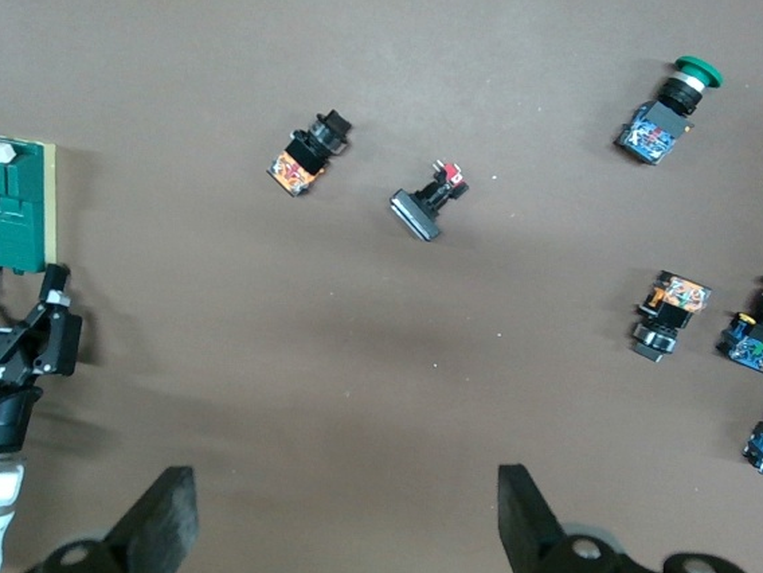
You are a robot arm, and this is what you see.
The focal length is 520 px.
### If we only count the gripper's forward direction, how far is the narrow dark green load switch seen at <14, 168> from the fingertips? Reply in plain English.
Depth-wise, along the approach, the narrow dark green load switch seen at <14, 168> lies in front of the fingers by 0.303 m.

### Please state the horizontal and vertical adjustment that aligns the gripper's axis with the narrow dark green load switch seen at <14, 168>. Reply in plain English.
The in-plane displacement from the gripper axis to the narrow dark green load switch seen at <14, 168> amounts to 0.301 m left and 0.138 m up.

